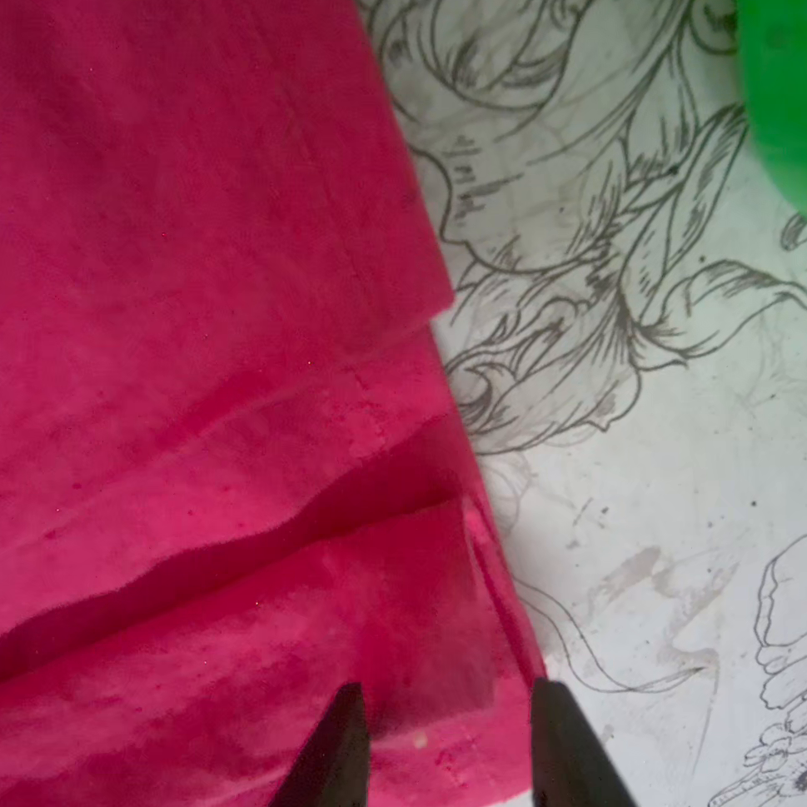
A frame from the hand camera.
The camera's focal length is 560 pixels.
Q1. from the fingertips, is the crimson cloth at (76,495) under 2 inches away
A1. No.

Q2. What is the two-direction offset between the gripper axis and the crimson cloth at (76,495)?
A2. Left by 2.6 inches / up by 1.2 inches.

